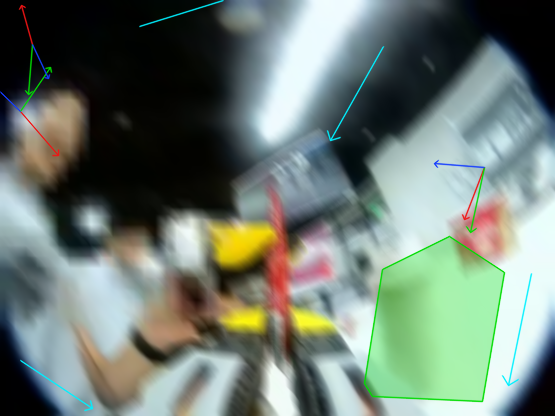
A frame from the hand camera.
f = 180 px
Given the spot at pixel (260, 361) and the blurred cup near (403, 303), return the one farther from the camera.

The blurred cup near (403, 303).

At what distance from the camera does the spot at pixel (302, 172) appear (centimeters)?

82.1 cm.

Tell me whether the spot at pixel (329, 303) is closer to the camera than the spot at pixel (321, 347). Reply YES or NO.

NO.

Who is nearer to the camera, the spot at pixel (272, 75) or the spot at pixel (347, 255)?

The spot at pixel (272, 75).

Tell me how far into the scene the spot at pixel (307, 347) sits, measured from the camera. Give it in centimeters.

6.8 cm.

